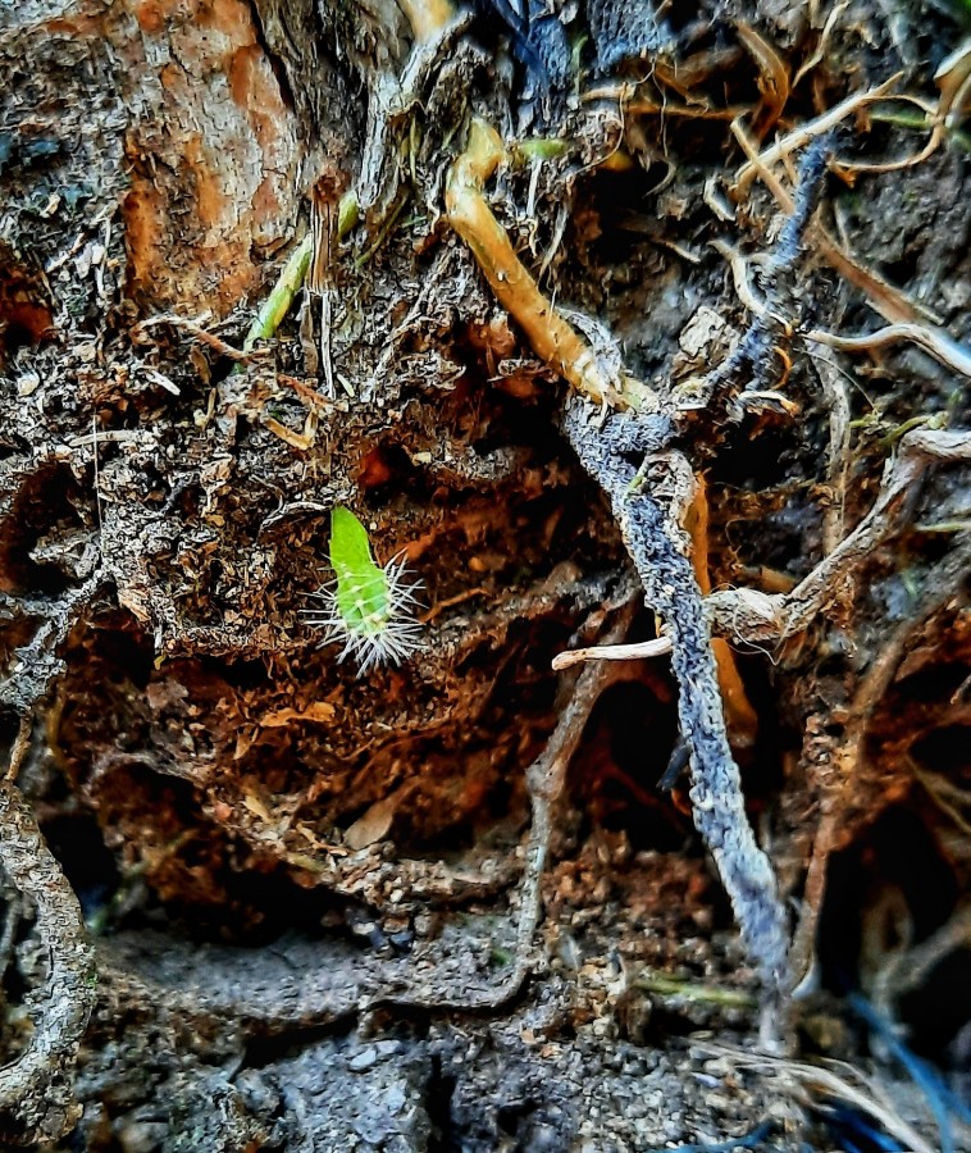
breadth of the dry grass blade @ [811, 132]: 0.2 centimeters
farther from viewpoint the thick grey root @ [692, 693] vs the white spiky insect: the white spiky insect
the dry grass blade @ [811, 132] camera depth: 15.6 centimeters
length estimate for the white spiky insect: 2.2 centimeters
